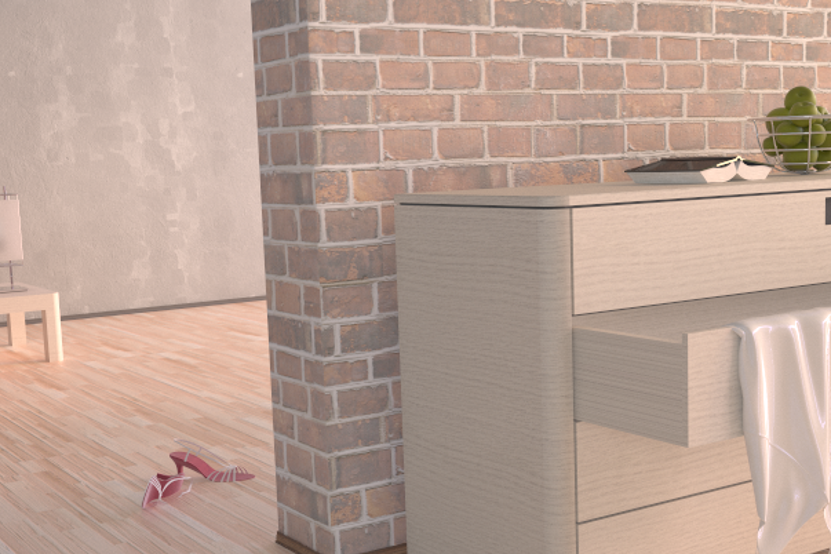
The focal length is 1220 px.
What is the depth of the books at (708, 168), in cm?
198.2
